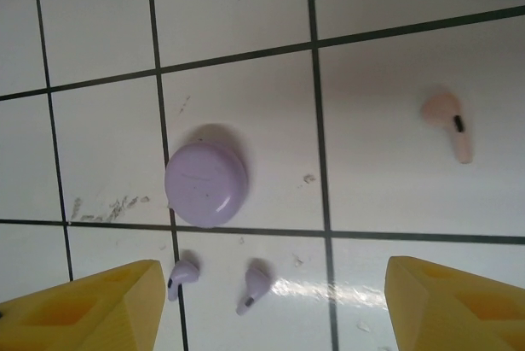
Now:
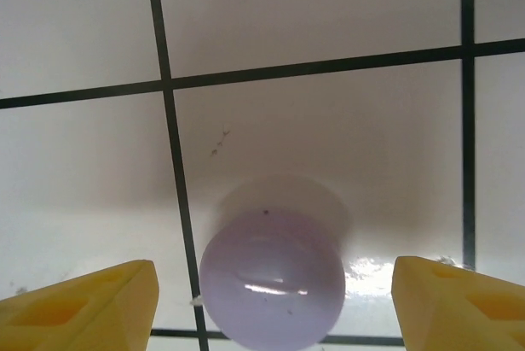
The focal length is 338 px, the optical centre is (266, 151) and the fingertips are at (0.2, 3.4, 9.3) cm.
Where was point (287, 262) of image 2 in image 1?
[207, 165]
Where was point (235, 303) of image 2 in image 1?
[180, 191]
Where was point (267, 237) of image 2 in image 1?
[198, 150]
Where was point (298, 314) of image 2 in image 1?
[211, 196]
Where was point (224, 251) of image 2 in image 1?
[178, 160]
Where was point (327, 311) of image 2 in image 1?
[227, 195]
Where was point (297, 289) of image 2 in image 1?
[212, 181]
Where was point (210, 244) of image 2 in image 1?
[172, 157]
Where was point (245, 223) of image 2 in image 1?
[191, 146]
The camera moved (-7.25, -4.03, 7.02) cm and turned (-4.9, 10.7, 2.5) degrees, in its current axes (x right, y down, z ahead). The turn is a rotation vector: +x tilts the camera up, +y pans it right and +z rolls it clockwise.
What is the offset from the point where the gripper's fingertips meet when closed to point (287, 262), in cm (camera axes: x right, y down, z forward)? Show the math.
Same point in image 1: (207, 165)
Lens distortion: small
Without the rotation = (207, 165) rotated by (4.9, -10.7, -2.5) degrees = (139, 140)
Shift in x = 139 - 287 = -148 px
Pixels from centre = 139 - 266 = -127 px
Depth = (focal length · move right - pixels from centre · move ahead) / shift = (338 · (-7.25) - (-127) · 7.02) / (-148) = (-2450.5 - (-891.54)) / (-148) = -1558.96 / (-148) = 10.5 cm
Right of the camera = (x - centre x) · depth / focal length = (287 - 266) · 10.5 / 338 = 0.7 cm
Down from the camera = (y - centre y) · depth / focal length = (262 - 151) · 10.5 / 338 = 3.4 cm
Offset = (right, down, depth) - fingertips = (0.7, 3.4, 10.5) - (0.2, 3.4, 9.3) = (0.5, 0.0, 1.2) cm
Between the fingers? maybe
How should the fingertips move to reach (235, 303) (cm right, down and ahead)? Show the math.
Same point in image 1: (180, 191)
Lens distortion: small
Without the rotation = (180, 191) rotated by (4.9, -10.7, -2.5) degrees = (111, 169)
Shift in y = 169 - 303 = -134 px
Pixels from centre = 169 - 151 = 18 px
Depth = (focal length · move down - pixels from centre · move ahead) / shift = (338 · (-4.03) - 18 · 7.02) / (-134) = (-1362.14 - 126.36) / (-134) = -1488.5 / (-134) = 11.1 cm
Right of the camera = (x - centre x) · depth / focal length = (235 - 266) · 11.1 / 338 = -1.0 cm
Down from the camera = (y - centre y) · depth / focal length = (303 - 151) · 11.1 / 338 = 5.0 cm
Offset = (right, down, depth) - fingertips = (-1.0, 5.0, 11.1) - (0.2, 3.4, 9.3) = (-1.2, 1.6, 1.8) cm
Between the fingers? no
